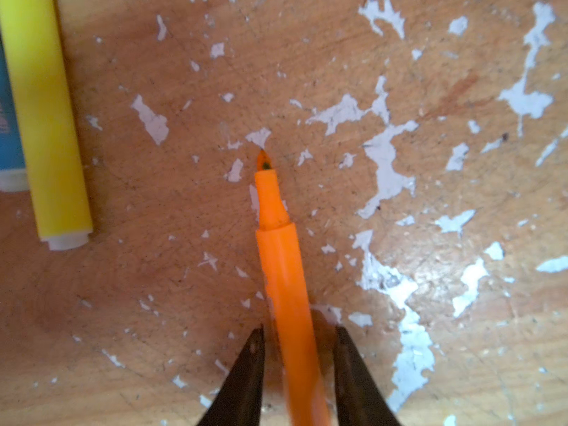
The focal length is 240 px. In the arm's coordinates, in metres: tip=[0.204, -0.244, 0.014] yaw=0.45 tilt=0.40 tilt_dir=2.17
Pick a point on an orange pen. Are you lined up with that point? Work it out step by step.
Orange pen: at (275, 234)
Spot straight below the gripper: (292, 343)
Offset right in the image ~ -0.005 m
Offset up in the image ~ 0.041 m
Image right, in the arm's axes = (cos(yaw), sin(yaw)) = (cos(0.45), sin(0.45)) = (0.900, 0.435)
Image up, in the arm's axes = (-sin(yaw), cos(yaw)) = (-0.435, 0.900)
Move = offset right * image right + offset up * image up = -0.005 * (0.900, 0.435) + 0.041 * (-0.435, 0.900) = (-0.022, 0.035) m
Target = tip + move = (0.204, -0.244) + (-0.022, 0.035) = (0.182, -0.209) m
Length of the move = sqrt((-0.022)**2 + 0.035**2) = 0.041 m
Lined up (within 0.02 m)? 0.041 >= 0.02, so no
